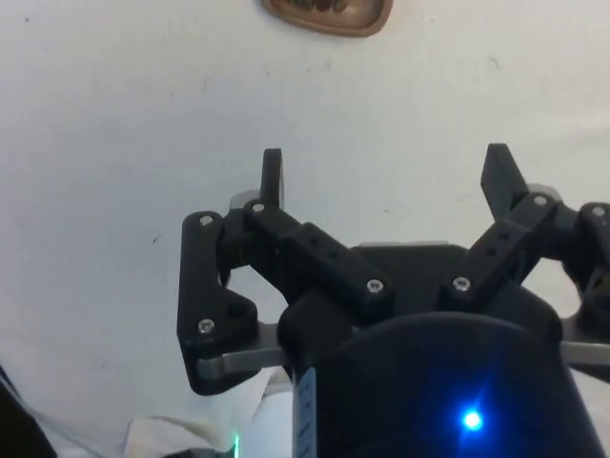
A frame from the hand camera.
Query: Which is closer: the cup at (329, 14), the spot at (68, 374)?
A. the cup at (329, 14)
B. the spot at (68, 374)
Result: A. the cup at (329, 14)
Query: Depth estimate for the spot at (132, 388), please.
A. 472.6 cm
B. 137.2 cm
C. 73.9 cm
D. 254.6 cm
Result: C. 73.9 cm
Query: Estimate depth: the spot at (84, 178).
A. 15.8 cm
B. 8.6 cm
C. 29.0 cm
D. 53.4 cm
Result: D. 53.4 cm
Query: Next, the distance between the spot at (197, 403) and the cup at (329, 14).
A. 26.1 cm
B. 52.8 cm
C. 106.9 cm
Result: B. 52.8 cm
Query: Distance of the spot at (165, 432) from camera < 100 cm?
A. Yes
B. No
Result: A. Yes
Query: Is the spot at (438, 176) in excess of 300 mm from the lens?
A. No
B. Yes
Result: B. Yes
